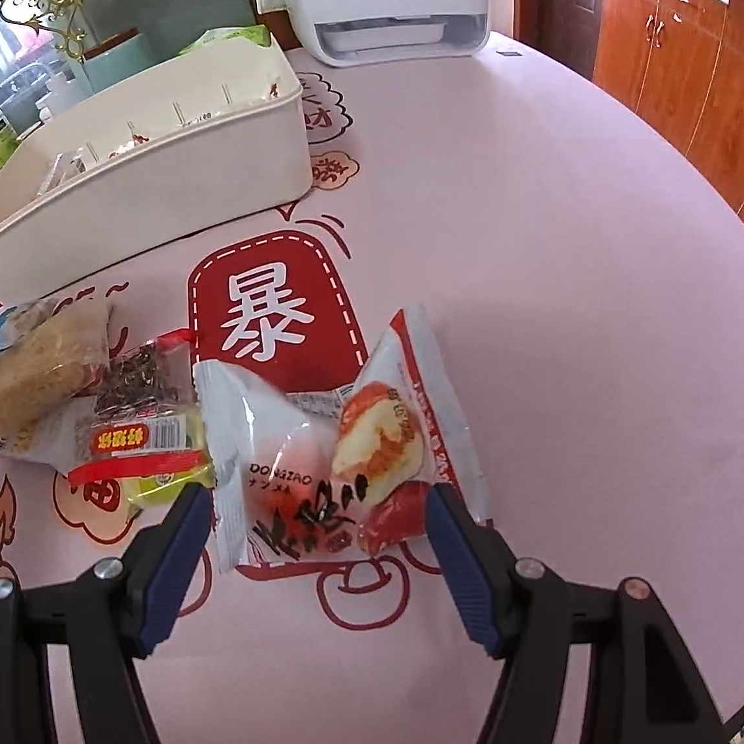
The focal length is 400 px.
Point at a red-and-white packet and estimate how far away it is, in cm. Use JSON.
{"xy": [321, 475], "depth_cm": 12.8}
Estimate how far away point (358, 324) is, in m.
0.209
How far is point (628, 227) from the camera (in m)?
0.209
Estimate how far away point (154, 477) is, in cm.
16.4
